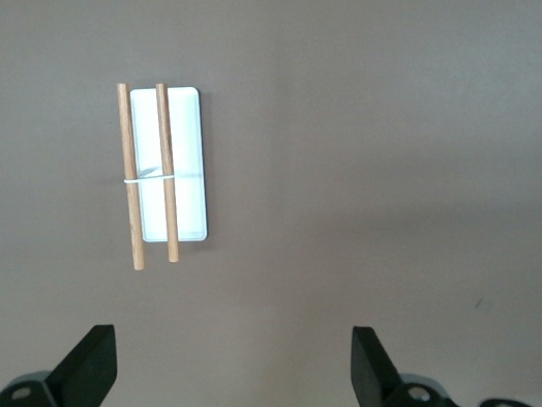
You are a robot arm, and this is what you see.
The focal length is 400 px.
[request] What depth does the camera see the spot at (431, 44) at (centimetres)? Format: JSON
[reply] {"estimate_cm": 60.3}
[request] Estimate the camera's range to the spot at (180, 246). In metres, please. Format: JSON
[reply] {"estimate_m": 0.660}
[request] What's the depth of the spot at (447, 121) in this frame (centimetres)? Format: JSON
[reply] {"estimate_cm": 62.4}
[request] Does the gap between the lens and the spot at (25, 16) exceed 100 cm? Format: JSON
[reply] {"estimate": false}
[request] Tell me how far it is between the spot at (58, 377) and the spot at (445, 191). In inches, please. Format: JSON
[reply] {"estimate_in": 24.9}
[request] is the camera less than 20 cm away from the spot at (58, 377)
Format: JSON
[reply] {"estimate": true}
